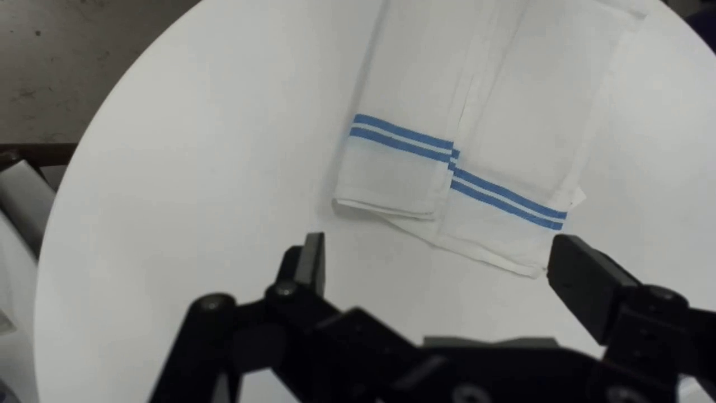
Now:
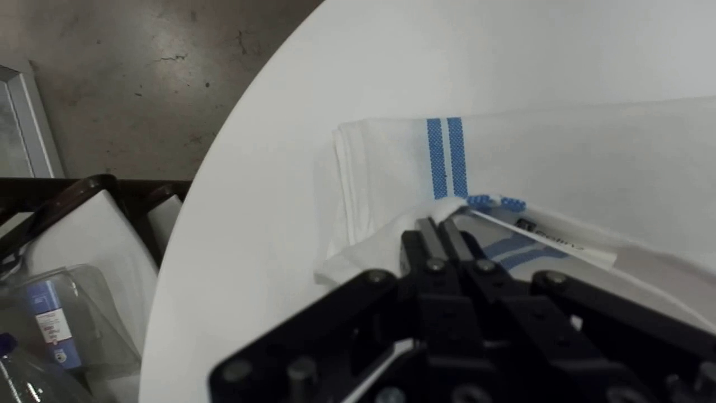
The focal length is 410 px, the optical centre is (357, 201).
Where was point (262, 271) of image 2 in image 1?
[147, 230]
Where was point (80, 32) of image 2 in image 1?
out of view
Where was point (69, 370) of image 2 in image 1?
out of view
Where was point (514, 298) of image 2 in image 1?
on the gripper
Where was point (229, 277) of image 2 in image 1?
[116, 237]
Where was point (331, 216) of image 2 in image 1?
[205, 185]
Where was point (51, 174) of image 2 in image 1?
out of view
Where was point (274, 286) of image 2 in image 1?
[158, 241]
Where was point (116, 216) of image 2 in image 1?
out of view
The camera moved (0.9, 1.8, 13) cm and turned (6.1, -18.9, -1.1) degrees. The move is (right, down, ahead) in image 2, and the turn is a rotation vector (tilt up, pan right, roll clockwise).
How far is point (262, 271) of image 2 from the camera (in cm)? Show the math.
Same point in image 1: (147, 230)
Lens distortion: small
With the camera's turn undone = (147, 230) rotated by (-6.1, 18.9, 1.1) degrees = (296, 267)
Shift in x = 296 - 262 = 34 px
Pixels from centre = 296 - 357 = -61 px
Depth = (focal length * move right - pixels from centre * move ahead) / shift = (410 * 0.9 - (-61) * 13) / 34 = (369 - (-793)) / 34 = 1162 / 34 = 34.2 cm
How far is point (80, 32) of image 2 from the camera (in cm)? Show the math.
Same point in image 1: out of view, so can't triangulate
Depth ~ 129.8 cm
